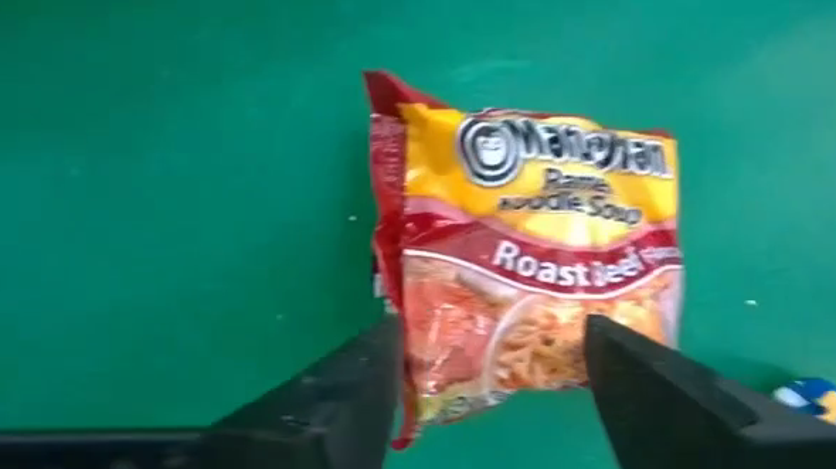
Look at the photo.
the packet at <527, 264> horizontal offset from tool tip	1.3 centimeters right.
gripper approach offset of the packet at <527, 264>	3.6 centimeters.
